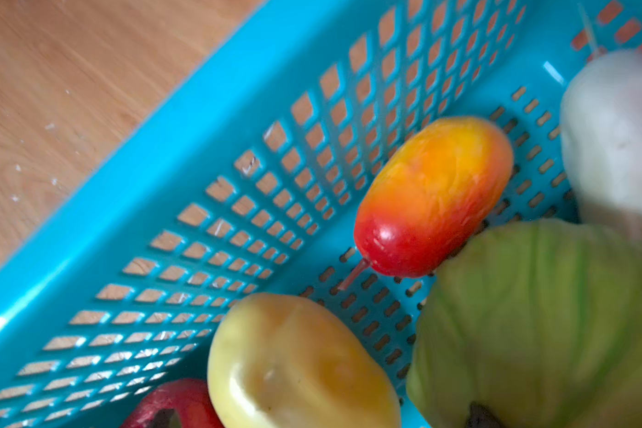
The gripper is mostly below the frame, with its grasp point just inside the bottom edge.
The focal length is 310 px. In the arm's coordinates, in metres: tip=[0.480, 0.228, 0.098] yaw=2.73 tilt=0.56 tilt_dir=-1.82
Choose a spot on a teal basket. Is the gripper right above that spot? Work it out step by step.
Teal basket: at (122, 229)
Going straight down, the gripper lands at: (326, 393)
Error right in the image ≈ -0.045 m
Error up in the image ≈ 0.052 m
Image right, in the arm's axes = (cos(yaw), sin(yaw)) = (cos(2.73), sin(2.73)) = (-0.916, 0.400)
Image up, in the arm's axes = (-sin(yaw), cos(yaw)) = (-0.400, -0.916)
Move = error right · image right + error up · image up = -0.045 · (-0.916, 0.400) + 0.052 · (-0.400, -0.916) = (0.020, -0.066) m
Target = tip + move = (0.480, 0.228) + (0.020, -0.066) = (0.500, 0.162) m
Distance to move = √(0.020² + (-0.066)²) = 0.069 m
Lined up (within 0.02 m)? 0.069 ≥ 0.02, so no
